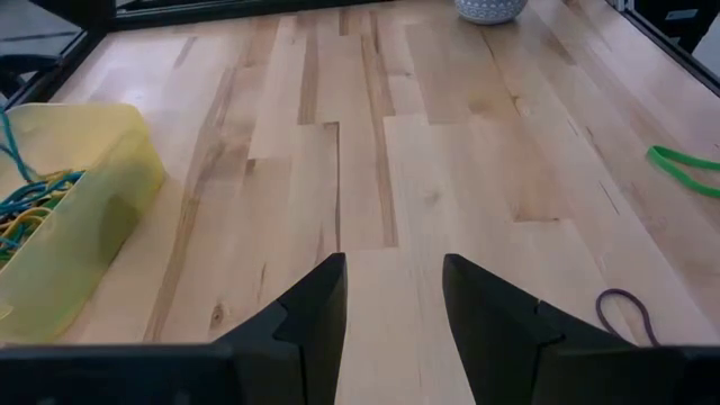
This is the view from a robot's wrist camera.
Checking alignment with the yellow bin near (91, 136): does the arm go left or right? Left, no doubt.
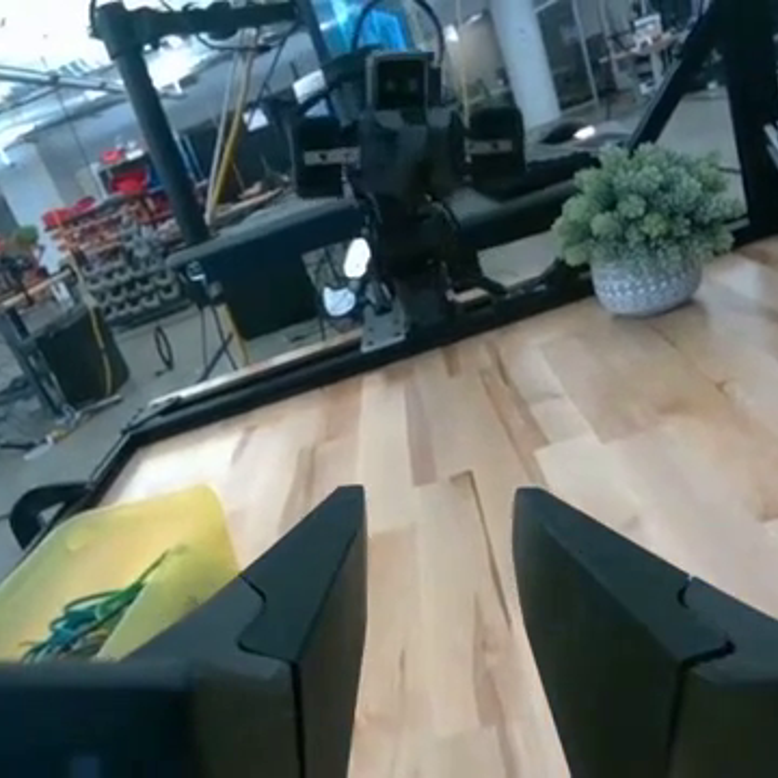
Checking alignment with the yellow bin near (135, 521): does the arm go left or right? Left, no doubt.
